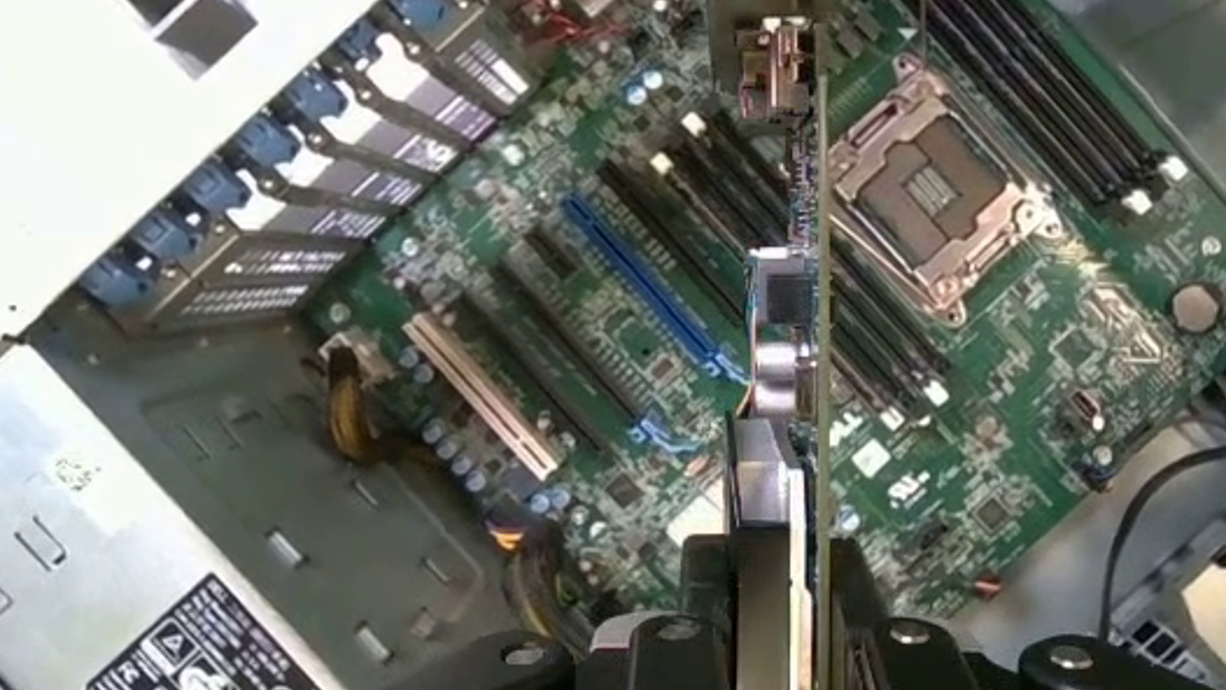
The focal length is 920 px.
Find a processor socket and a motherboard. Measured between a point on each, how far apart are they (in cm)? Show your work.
Processor socket: at (935, 203), depth: about 38.8 cm
Motherboard: at (1036, 313), depth: about 39.1 cm
Offset in the image plane: about 6.3 cm
Depth offset = 39.1 - 38.8 = 0.3 cm
Distance = sqrt(offset in the image plane^2 + depth offset^2) = sqrt(6.3^2 + 0.3^2) = 6.3 cm
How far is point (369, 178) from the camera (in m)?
0.33
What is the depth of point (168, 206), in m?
0.27
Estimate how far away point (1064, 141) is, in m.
0.39
